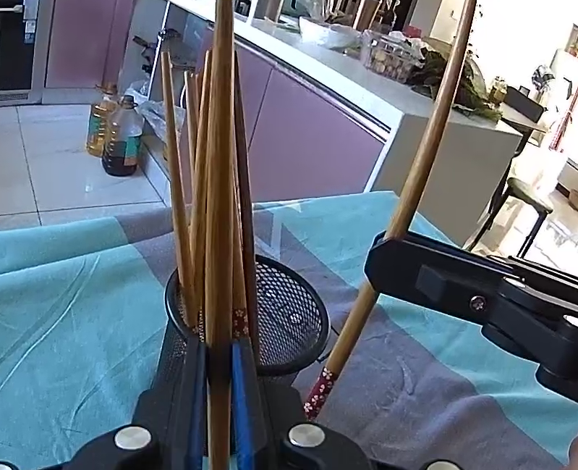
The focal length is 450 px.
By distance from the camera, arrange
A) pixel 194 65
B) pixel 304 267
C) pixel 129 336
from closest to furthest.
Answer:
1. pixel 129 336
2. pixel 304 267
3. pixel 194 65

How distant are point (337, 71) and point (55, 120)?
159.1 cm

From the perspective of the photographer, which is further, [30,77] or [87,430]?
[30,77]

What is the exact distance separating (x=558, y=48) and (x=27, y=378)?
18.301 feet

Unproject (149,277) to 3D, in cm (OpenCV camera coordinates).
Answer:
(-10.0, 3.0, 30.8)

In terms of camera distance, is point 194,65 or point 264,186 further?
point 194,65

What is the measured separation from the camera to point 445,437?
0.907 feet

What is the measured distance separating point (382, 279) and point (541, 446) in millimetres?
286

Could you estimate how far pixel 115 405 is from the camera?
0.719 feet

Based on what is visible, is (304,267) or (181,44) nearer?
(304,267)

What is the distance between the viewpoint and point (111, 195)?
1.547m

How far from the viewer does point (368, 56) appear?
977 mm

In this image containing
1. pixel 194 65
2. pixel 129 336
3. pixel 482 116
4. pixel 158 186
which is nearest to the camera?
pixel 129 336

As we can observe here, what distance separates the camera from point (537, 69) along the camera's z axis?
4099 millimetres

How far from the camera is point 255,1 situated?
1.204 metres

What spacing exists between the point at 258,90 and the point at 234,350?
1.040 metres

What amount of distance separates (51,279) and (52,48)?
202.5 centimetres

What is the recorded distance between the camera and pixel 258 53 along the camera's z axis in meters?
1.042

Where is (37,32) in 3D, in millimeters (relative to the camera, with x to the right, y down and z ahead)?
(-1146, -974, 1692)

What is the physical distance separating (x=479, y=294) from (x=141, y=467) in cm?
10.1

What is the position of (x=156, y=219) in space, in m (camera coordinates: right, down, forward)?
(-0.109, -0.013, 0.356)

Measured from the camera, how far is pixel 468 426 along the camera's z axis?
0.951 ft

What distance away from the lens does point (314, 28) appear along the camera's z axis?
40.58 inches
